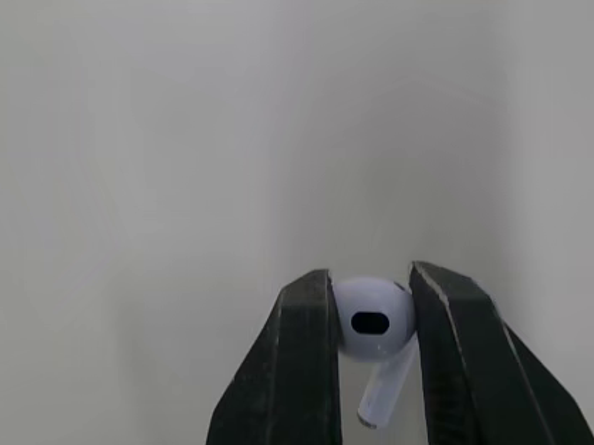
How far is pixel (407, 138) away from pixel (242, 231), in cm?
~4.1 centimeters
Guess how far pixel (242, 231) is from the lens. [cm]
~12.4 centimeters
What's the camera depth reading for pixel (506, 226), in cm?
~12.2 centimeters
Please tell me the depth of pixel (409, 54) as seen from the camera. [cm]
~11.7 centimeters
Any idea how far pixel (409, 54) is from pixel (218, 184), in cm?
~5.0 centimeters
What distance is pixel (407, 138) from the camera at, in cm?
~12.0 centimeters
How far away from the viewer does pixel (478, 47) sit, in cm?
~11.6 centimeters
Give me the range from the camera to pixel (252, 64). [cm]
~11.9 centimeters
